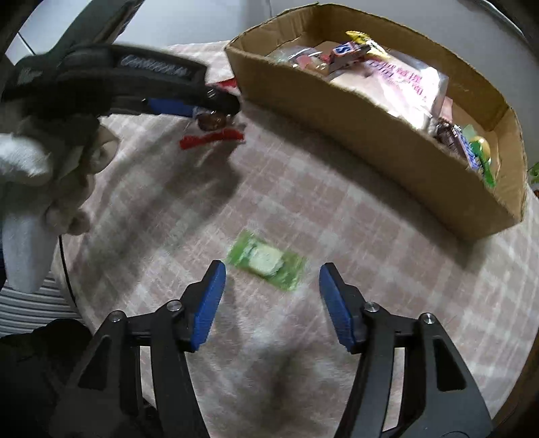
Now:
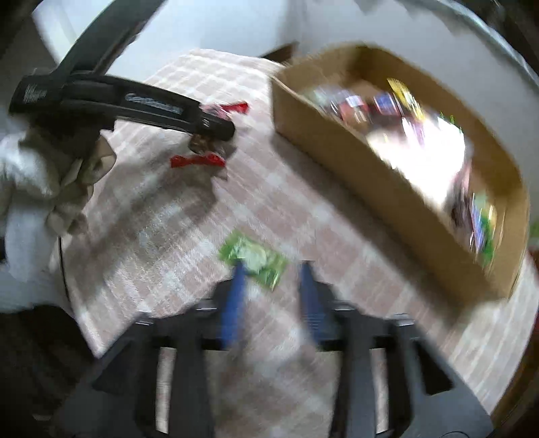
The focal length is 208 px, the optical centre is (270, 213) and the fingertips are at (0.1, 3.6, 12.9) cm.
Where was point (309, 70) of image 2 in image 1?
[263, 35]
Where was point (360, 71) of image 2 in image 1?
[321, 33]
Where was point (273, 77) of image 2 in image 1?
[227, 47]
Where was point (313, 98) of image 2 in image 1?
[270, 56]
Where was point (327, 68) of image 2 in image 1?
[283, 32]
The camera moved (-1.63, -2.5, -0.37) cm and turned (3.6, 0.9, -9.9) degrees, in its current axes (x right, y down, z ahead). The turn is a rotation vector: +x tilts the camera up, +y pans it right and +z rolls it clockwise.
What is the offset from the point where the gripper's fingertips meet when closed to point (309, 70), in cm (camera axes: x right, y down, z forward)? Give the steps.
Same point in image 1: (263, 35)
Lens distortion: large, but it has little effect on this depth
With the camera's turn undone = (263, 35) rotated by (-3.6, -0.9, 9.9) degrees = (288, 58)
Disparity in x = 288 - 309 = -21 px
Pixels from centre = 288 - 270 = 18 px
Depth = (focal length × move right - pixels from centre × move ahead) / disparity = (208 × (-1.63) - 18 × (-0.37)) / (-21) = (-339.04 - (-6.66)) / (-21) = -332.38 / (-21) = 15.8 cm
Right of the camera ≈ 3.6 cm
Down from the camera ≈ -13.3 cm
Offset = (right, down, depth) - fingertips = (3.6, -13.3, 15.8) - (0.1, 3.6, 12.9) = (3.5, -16.9, 2.9) cm
Between the fingers? no
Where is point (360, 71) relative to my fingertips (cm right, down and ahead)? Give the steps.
Same point in image 1: (321, 33)
Lens distortion: too large to triangulate
Depth ≈ 20.6 cm
Right of the camera ≈ 11.8 cm
Down from the camera ≈ -18.5 cm
Offset = (right, down, depth) - fingertips = (11.8, -18.5, 20.6) - (0.1, 3.6, 12.9) = (11.7, -22.1, 7.7) cm
Between the fingers? no
